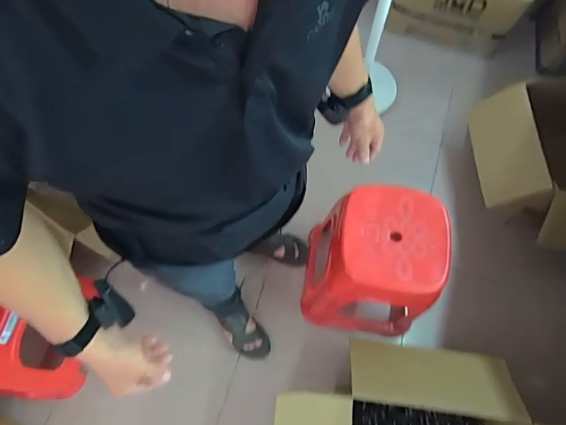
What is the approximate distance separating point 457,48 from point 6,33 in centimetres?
179.6

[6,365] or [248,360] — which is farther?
[248,360]

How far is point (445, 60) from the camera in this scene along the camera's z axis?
1670 mm

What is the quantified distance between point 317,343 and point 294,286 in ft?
0.647

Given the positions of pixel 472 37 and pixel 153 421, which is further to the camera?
pixel 472 37

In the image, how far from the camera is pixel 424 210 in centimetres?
101.3

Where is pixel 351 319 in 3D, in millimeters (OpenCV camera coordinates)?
(221, 344, 1285)

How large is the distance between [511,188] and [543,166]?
0.110m

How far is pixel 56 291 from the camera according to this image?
472 millimetres

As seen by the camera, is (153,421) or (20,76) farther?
(153,421)

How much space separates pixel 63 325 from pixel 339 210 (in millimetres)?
734

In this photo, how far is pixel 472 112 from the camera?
148.8cm

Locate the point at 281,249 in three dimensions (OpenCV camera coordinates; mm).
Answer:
(-6, 128, 1369)

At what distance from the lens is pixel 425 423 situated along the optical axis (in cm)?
110.3

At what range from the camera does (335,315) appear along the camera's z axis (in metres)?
1.279

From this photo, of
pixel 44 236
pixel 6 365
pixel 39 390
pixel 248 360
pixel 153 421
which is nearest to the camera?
pixel 44 236

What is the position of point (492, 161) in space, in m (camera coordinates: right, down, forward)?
(0.705, -0.172, 1.349)

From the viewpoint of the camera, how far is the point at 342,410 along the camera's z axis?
963mm

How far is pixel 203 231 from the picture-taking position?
49.6 centimetres

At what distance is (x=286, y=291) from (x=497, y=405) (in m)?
0.669

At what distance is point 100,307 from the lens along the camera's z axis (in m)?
0.506

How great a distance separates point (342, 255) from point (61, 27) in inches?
33.19

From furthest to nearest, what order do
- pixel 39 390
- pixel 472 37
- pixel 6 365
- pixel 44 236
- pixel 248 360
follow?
pixel 472 37 > pixel 248 360 > pixel 39 390 > pixel 6 365 > pixel 44 236
